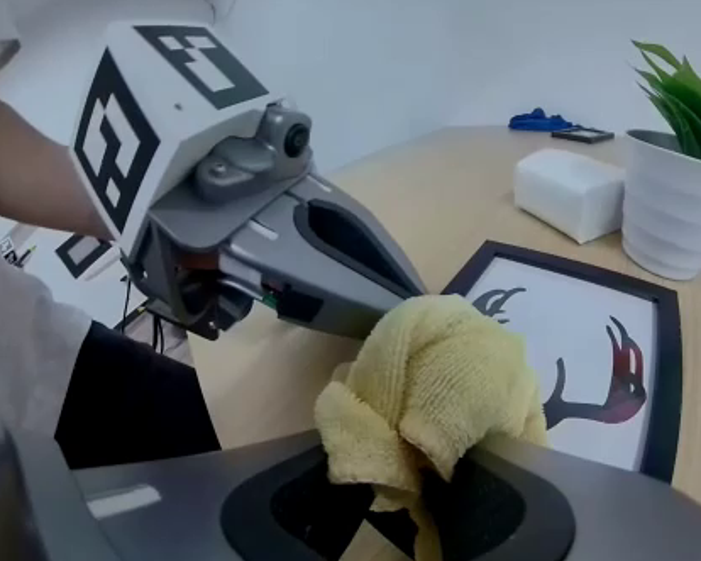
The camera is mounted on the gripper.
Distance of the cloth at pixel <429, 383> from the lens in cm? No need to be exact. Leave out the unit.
7
